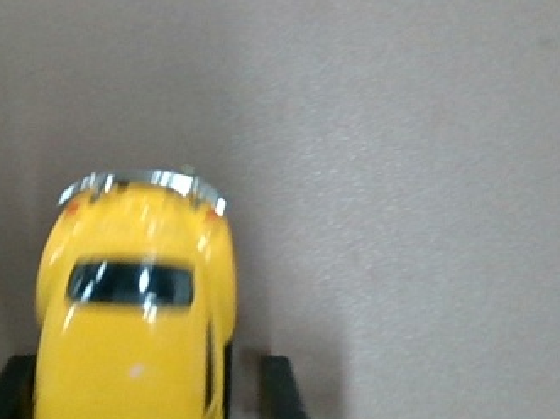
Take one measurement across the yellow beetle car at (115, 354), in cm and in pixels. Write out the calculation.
Real span ≈ 3.7 cm
Edge pixels: (37, 352), (228, 359)
Span in the image = √((228 - 37)² + (359 - 352)²) = 191 px
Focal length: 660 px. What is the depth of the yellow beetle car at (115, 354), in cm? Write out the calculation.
Distance from the camera = focal length · real span / span in the image = 660 · 3.7 / 191 = 12.8 cm
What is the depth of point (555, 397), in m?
0.162
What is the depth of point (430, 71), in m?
0.168
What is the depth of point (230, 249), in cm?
13.6
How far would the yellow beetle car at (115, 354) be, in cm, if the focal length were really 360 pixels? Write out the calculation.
Distance from the camera = focal length · real span / span in the image = 360 · 3.7 / 191 = 7.0 cm
